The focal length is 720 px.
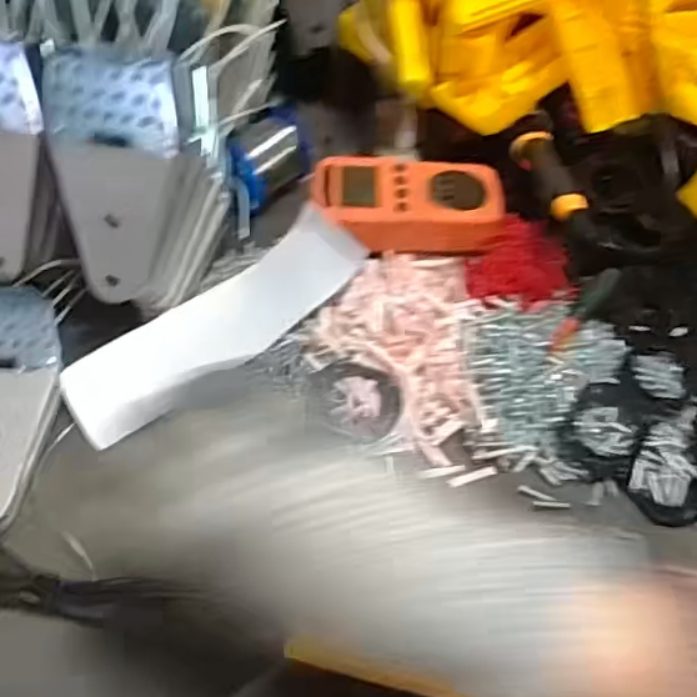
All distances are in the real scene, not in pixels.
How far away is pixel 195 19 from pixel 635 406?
0.364 metres

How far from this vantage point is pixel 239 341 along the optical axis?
1.600 feet

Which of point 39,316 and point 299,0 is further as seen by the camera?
point 299,0

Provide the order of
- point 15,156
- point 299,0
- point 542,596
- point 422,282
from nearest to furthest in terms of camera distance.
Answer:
1. point 542,596
2. point 15,156
3. point 422,282
4. point 299,0

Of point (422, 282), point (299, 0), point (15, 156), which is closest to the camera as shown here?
point (15, 156)

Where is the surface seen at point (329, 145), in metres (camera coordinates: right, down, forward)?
(-0.022, -0.177, 0.648)

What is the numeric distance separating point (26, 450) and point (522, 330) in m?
0.327

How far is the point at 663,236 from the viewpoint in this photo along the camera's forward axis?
535mm

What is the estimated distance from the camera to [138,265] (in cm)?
41.6

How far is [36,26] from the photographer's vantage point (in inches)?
17.52

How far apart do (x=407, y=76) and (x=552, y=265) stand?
0.171 metres

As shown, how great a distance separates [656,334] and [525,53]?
233 mm

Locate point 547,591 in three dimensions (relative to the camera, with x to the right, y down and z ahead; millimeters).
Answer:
(61, 78, 238)

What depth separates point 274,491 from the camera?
0.773 ft

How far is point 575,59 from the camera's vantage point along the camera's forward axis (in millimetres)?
536

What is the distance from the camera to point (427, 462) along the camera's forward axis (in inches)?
18.55

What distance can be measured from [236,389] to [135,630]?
0.607ft

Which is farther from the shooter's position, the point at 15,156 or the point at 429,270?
the point at 429,270

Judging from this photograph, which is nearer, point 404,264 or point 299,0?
point 404,264

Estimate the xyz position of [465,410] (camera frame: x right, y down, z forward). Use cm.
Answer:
(7.1, 4.1, 48.0)

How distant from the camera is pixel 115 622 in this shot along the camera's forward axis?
14.09 inches

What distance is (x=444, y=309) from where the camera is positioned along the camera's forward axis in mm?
506

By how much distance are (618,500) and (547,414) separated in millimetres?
66
